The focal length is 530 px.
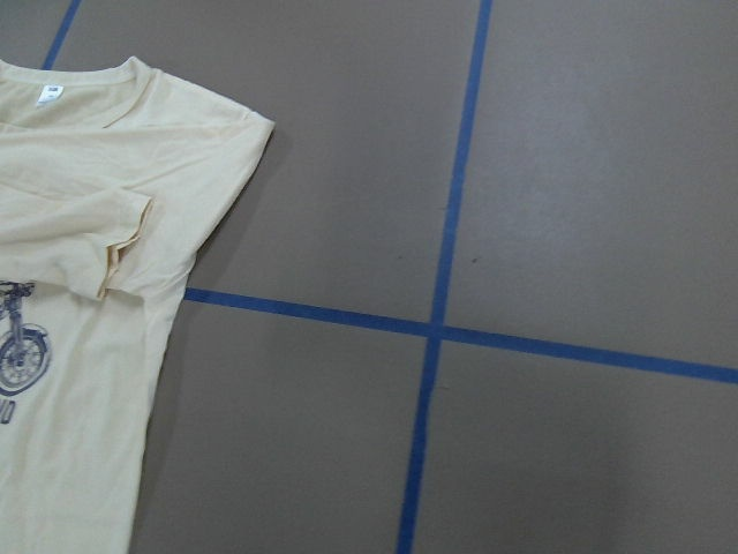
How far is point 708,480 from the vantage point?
0.323m

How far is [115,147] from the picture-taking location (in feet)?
1.515

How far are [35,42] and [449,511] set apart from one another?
0.560 m

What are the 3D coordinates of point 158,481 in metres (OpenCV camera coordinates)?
(-0.144, 0.141, 0.363)

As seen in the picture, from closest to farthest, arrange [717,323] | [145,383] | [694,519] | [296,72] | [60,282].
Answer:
[694,519], [717,323], [145,383], [60,282], [296,72]

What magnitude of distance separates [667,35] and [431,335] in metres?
0.313

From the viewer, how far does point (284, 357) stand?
38.1cm

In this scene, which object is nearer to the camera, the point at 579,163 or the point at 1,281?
the point at 579,163

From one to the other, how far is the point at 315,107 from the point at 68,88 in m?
0.237

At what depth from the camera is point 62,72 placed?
1.631 feet

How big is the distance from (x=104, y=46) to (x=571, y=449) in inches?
20.67

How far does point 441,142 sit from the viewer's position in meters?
0.423

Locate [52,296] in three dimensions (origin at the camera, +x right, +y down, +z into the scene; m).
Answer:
(-0.252, 0.016, 0.422)

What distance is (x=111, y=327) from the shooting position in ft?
1.329

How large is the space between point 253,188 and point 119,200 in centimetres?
11.1

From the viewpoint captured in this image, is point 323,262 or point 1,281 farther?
point 1,281

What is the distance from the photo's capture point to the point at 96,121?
18.63 inches

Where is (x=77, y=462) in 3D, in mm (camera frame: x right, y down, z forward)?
(-205, 131, 374)

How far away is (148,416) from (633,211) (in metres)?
0.377

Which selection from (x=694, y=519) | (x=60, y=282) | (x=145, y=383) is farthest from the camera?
(x=60, y=282)

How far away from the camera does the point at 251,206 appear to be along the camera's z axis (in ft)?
1.399

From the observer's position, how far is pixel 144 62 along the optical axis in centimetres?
49.0
